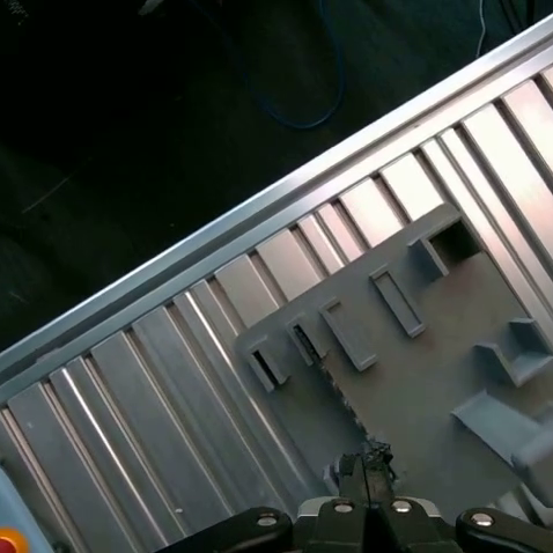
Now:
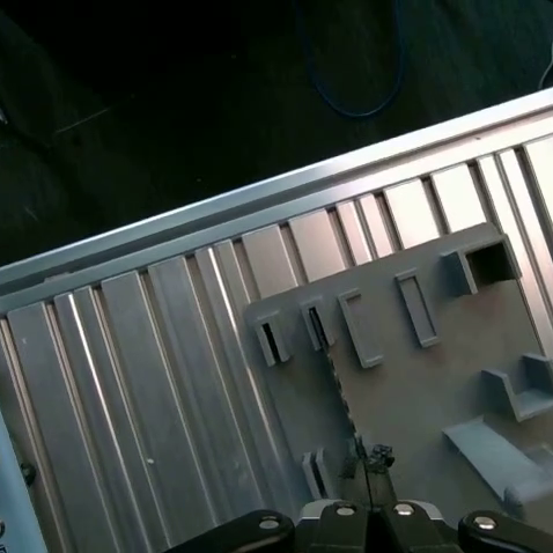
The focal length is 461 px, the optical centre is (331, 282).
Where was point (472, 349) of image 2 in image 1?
[460, 328]
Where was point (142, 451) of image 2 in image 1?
[169, 503]
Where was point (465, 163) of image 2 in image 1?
[410, 152]
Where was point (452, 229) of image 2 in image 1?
[413, 218]
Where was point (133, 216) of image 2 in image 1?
[117, 275]
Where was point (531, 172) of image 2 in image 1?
[475, 146]
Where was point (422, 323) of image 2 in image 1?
[406, 314]
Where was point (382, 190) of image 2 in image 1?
[337, 197]
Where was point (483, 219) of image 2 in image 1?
[440, 201]
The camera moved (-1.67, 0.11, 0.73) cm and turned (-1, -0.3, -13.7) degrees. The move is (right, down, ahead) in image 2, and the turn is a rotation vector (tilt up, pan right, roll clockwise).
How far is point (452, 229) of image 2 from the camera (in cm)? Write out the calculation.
Match in image 1: (413, 218)
Lens distortion: small
Without the rotation = (413, 218) rotated by (1, 0.3, 13.7) degrees = (429, 231)
Shift in x = 429 - 452 = -23 px
Pixels from centre = 429 - 331 = 98 px
Depth = (focal length * move right - pixels from centre * move ahead) / shift = (461 * (-1.67) - 98 * 0.73) / (-23) = (-769.87 - 71.54) / (-23) = -841.41 / (-23) = 36.6 cm
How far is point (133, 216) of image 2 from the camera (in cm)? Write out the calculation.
Match in image 1: (117, 275)
Lens distortion: small
Without the rotation = (117, 275) rotated by (1, 0.3, 13.7) degrees = (128, 217)
Shift in x = 128 - 133 = -5 px, too small to triangulate
Estimated depth ≈ 116.3 cm
